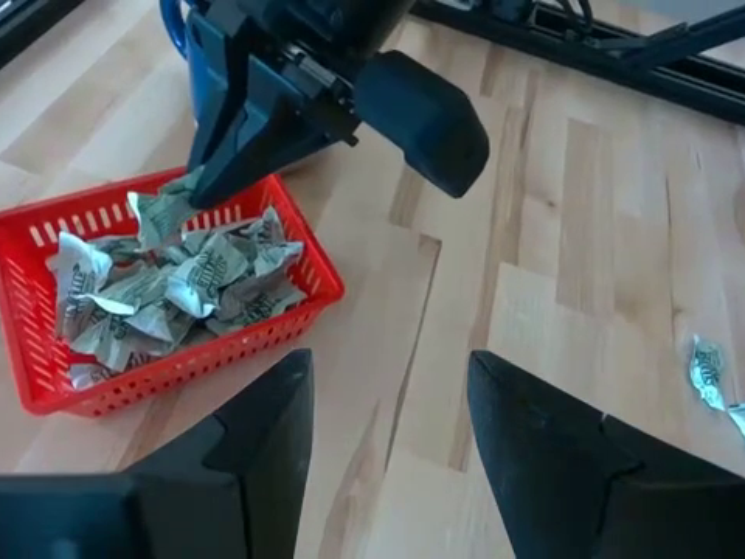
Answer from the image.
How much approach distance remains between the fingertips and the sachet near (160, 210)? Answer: About 0.121 meters.
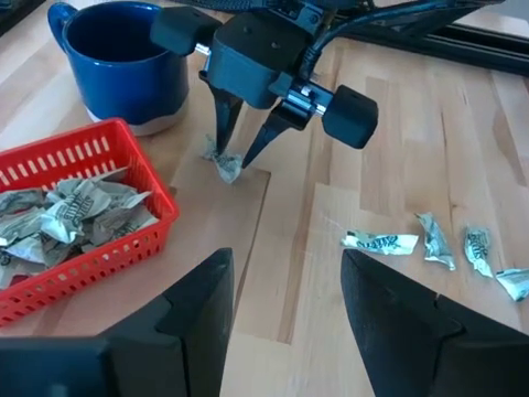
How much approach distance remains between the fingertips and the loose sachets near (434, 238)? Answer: About 0.184 meters.
